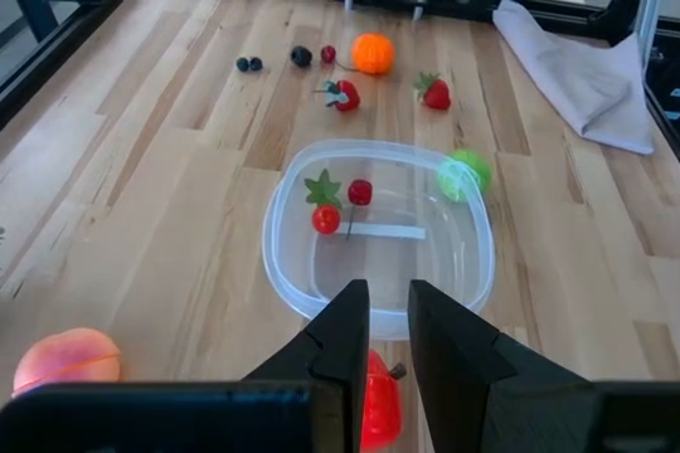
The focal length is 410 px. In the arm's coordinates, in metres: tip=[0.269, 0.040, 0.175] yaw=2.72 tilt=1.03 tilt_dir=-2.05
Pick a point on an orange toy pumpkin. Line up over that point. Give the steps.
Orange toy pumpkin: pixel (370, 52)
Where the gripper would land: (346, 448)
Error right in the image ≈ 0.017 m
Error up in the image ≈ 0.420 m
Image right, in the arm's axes = (cos(yaw), sin(yaw)) = (cos(2.72), sin(2.72)) = (-0.912, 0.409)
Image up, in the arm's axes = (-sin(yaw), cos(yaw)) = (-0.409, -0.912)
Move = error right * image right + error up * image up = 0.017 * (-0.912, 0.409) + 0.420 * (-0.409, -0.912) = (-0.187, -0.376) m
Target = tip + move = (0.269, 0.040) + (-0.187, -0.376) = (0.082, -0.336) m
Length of the move = sqrt((-0.187)^2 + (-0.376)^2) = 0.420 m
Lined up already (within 0.02 m)? 0.420 >= 0.02, so no
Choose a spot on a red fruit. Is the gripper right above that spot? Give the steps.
Red fruit: pixel (432, 87)
Where the gripper would land: (346, 448)
Error right in the image ≈ 0.089 m
Error up in the image ≈ 0.369 m
Image right, in the arm's axes = (cos(yaw), sin(yaw)) = (cos(2.72), sin(2.72)) = (-0.912, 0.409)
Image up, in the arm's axes = (-sin(yaw), cos(yaw)) = (-0.409, -0.912)
Move = error right * image right + error up * image up = 0.089 * (-0.912, 0.409) + 0.369 * (-0.409, -0.912) = (-0.232, -0.300) m
Target = tip + move = (0.269, 0.040) + (-0.232, -0.300) = (0.037, -0.260) m
Length of the move = sqrt((-0.232)^2 + (-0.300)^2) = 0.379 m
Lined up (within 0.02 m)? 0.379 >= 0.02, so no
